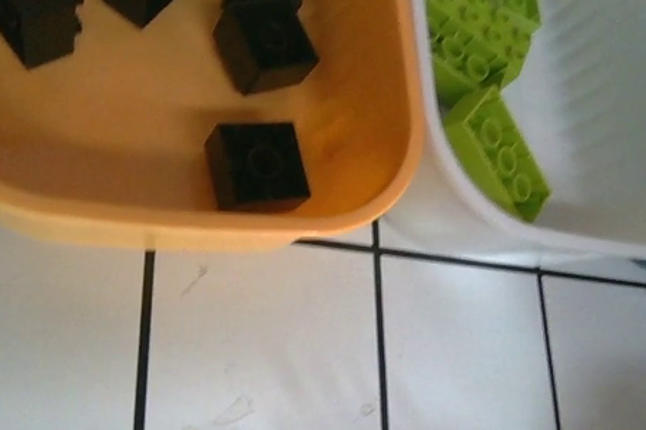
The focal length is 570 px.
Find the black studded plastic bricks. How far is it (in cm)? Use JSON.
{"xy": [258, 168], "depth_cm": 21.2}
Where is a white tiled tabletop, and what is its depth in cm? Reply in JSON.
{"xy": [259, 346], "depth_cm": 22.2}
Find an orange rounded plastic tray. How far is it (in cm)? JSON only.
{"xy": [118, 102], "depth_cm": 21.9}
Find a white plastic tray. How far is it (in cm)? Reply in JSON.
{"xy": [605, 102], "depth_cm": 31.4}
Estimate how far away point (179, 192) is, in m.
0.221
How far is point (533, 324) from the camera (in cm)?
28.7
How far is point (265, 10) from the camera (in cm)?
23.4
